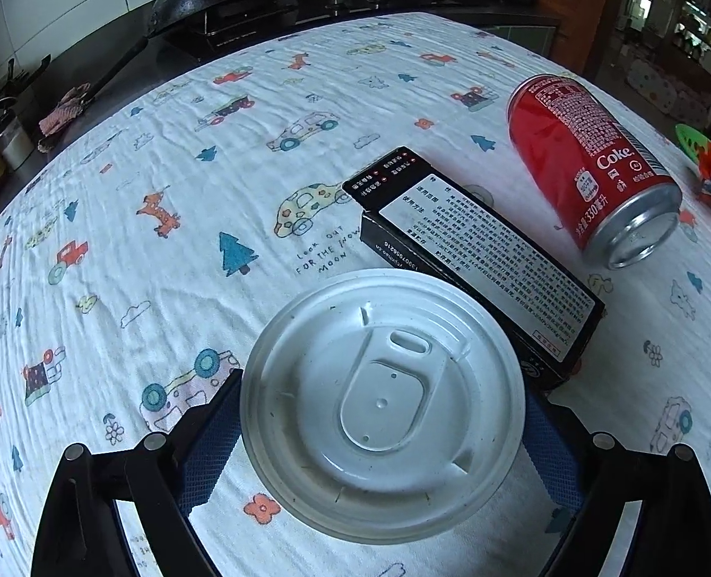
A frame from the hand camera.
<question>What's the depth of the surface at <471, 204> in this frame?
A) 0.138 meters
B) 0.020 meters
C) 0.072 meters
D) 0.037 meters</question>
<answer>A)</answer>
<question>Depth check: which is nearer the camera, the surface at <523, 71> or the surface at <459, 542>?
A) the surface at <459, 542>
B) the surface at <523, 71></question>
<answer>A)</answer>
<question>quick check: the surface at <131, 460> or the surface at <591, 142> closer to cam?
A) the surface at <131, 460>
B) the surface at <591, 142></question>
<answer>A)</answer>
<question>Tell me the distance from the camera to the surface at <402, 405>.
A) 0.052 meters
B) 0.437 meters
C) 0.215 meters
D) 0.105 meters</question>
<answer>D)</answer>
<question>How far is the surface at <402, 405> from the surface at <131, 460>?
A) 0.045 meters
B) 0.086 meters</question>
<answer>B)</answer>
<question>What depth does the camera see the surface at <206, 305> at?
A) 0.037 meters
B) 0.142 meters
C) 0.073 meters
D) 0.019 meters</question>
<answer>B)</answer>
